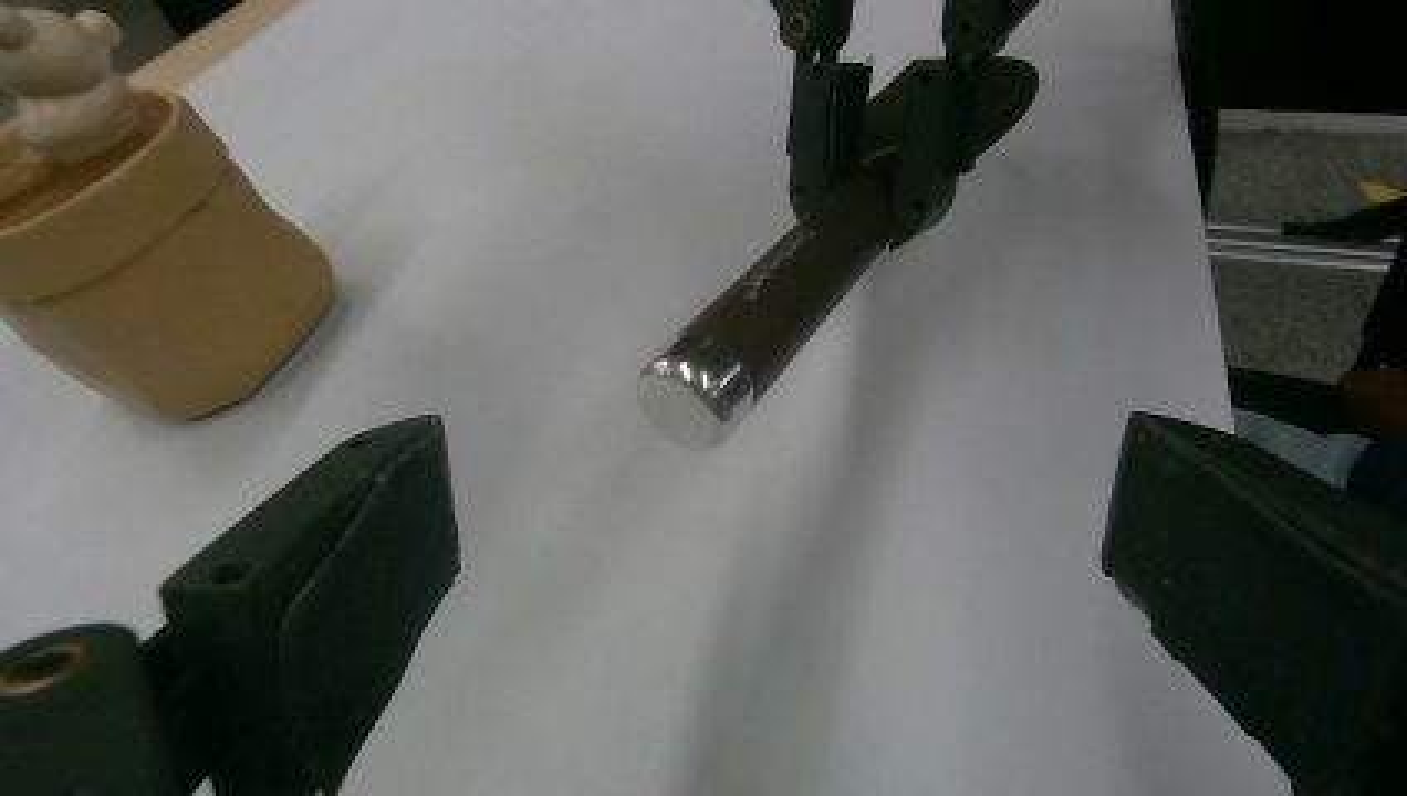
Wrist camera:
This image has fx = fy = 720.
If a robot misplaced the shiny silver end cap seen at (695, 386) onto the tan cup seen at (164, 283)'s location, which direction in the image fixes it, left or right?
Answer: Right
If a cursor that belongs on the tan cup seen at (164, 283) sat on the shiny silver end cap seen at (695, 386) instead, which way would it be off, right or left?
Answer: Right
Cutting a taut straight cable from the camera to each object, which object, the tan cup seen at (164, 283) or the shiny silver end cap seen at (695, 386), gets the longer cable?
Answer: The tan cup
